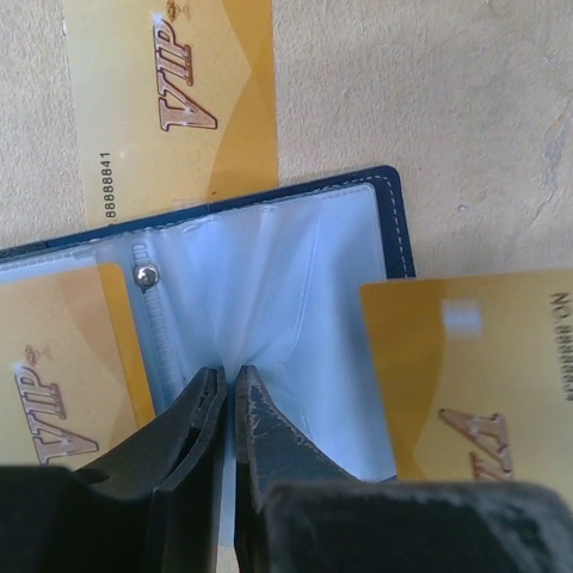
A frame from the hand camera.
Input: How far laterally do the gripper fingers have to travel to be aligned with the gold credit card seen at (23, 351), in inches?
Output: left by 2.2 in
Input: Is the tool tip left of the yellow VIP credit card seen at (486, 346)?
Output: yes
